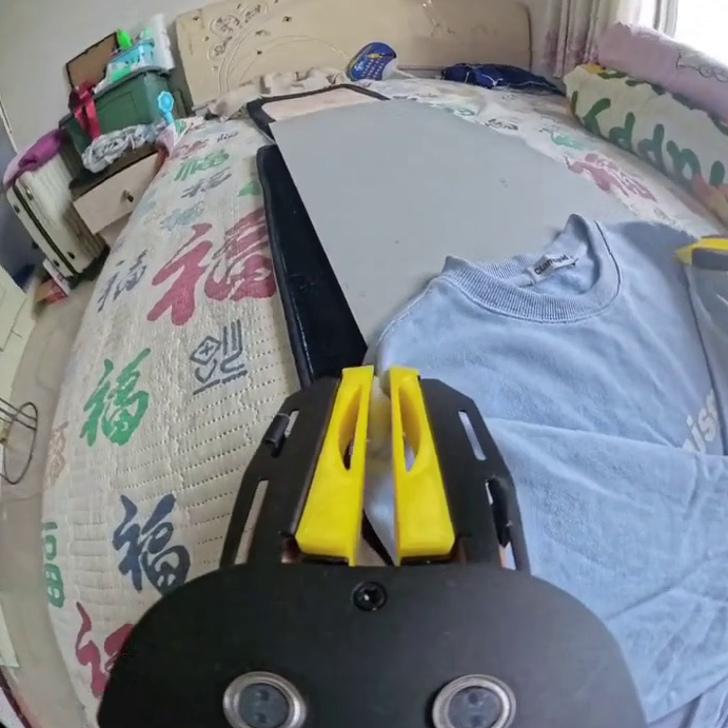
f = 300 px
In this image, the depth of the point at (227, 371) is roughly 244 millimetres.
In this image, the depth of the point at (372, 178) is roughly 389 millimetres.
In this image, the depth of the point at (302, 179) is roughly 411 millimetres.
